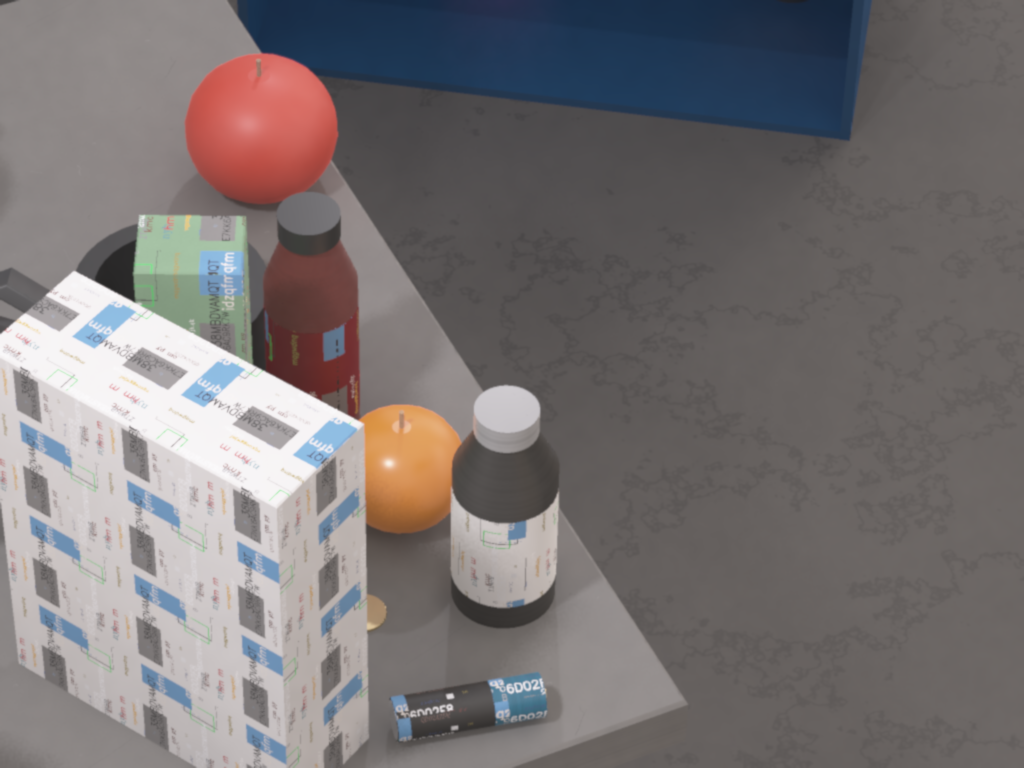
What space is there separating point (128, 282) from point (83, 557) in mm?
275

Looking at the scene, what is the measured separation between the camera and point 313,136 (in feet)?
6.576

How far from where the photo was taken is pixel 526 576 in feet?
5.958

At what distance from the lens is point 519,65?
3.353m

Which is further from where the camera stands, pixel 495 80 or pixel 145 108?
pixel 495 80

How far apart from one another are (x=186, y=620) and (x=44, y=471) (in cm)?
9.0

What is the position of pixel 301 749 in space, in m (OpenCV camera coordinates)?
(-0.093, 0.162, 1.733)

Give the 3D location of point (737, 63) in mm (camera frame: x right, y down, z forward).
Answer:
(194, -275, 3360)

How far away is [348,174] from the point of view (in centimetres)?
326.4

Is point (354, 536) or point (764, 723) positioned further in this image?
point (764, 723)

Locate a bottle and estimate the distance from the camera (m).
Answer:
(313, 304), 1.845 m

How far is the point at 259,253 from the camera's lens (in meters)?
2.017

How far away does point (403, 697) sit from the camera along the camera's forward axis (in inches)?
70.14

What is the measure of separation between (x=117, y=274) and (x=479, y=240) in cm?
126.4

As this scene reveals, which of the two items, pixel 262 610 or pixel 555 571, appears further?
pixel 555 571

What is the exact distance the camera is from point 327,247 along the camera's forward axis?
1832 mm

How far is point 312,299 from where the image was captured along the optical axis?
1844 mm

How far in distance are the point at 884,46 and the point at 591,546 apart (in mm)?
647
